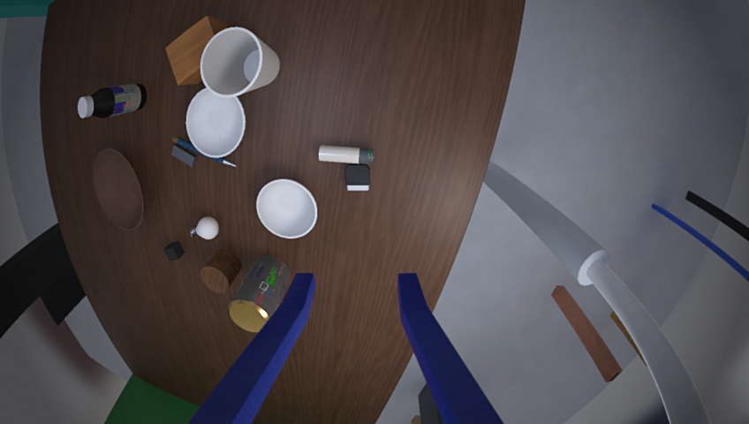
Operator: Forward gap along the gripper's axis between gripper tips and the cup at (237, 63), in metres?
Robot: Roughly 0.244 m.
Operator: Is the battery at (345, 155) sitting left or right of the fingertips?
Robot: Left.
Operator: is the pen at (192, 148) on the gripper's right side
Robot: No.
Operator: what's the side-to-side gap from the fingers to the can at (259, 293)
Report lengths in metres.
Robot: Left: 0.152 m.
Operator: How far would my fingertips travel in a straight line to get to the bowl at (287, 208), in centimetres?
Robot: Roughly 29.6 cm.
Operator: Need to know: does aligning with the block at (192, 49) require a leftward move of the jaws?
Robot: Yes.
